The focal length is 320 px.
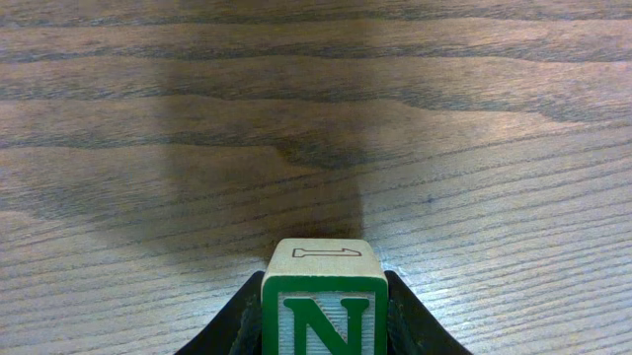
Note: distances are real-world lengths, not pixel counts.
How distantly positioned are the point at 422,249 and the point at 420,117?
0.154ft

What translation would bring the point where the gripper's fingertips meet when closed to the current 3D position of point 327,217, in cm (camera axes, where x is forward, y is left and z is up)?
(1.5, -0.4, 2.0)

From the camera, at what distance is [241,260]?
10.9 centimetres

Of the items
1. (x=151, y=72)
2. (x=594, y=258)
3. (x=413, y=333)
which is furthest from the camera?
(x=594, y=258)

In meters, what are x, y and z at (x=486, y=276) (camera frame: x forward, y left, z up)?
(0.120, -0.063, -0.037)

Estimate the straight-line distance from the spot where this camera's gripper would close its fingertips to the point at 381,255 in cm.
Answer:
3.1

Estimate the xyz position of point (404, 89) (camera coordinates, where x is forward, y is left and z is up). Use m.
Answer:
(0.105, -0.028, 0.029)

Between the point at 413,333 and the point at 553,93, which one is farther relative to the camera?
the point at 553,93

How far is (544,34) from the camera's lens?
0.107 meters

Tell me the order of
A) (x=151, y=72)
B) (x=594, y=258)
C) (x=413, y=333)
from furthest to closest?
(x=594, y=258)
(x=151, y=72)
(x=413, y=333)

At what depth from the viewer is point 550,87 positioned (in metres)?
0.110

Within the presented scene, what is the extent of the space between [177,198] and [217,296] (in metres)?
0.037

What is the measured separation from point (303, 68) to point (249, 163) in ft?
0.114

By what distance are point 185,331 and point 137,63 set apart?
9.0cm

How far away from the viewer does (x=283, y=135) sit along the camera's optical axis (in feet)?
0.340

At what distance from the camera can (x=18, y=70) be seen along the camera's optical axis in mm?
93

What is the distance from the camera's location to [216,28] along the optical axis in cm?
9.6

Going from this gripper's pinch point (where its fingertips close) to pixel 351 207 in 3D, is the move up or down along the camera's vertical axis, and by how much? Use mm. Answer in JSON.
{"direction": "up", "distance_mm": 24}

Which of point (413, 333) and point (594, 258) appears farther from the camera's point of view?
point (594, 258)

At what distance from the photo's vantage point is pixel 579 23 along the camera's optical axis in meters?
0.107

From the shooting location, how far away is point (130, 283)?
107 millimetres

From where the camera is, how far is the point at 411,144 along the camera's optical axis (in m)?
0.109

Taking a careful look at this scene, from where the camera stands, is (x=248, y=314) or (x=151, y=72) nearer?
(x=248, y=314)

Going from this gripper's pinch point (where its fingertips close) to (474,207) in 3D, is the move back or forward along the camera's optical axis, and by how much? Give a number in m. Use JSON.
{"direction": "forward", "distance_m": 0.020}

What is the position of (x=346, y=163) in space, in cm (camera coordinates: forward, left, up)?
(10.7, -0.9, 0.5)

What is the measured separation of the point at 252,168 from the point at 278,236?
0.98 inches
